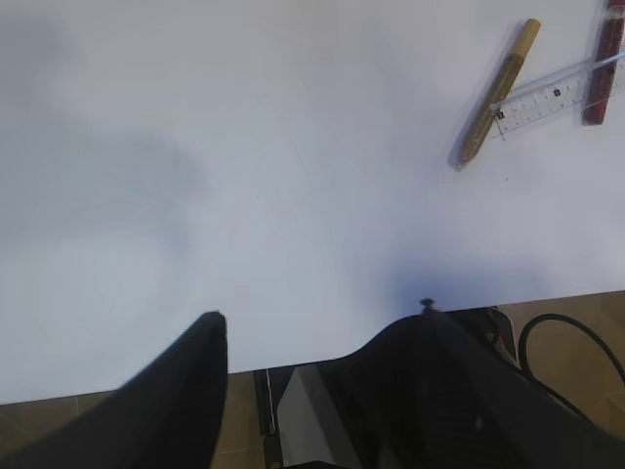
In the picture from the camera on the wrist, what's the up/down difference between the ruler at [541, 102] and the gripper's direction line? Answer in millimetres. 21 millimetres up
In the picture from the camera on the wrist, what's the up/down difference between the gold pen at [480, 126] and the gripper's direction line? Answer in millimetres. 6 millimetres up
remaining end effector advance to the ruler at [541, 102]? Answer in millimetres. 291 millimetres
How much does the wrist need to advance for the fingertips to be even with the gold pen at [480, 126]? Answer in millimetres. 267 millimetres
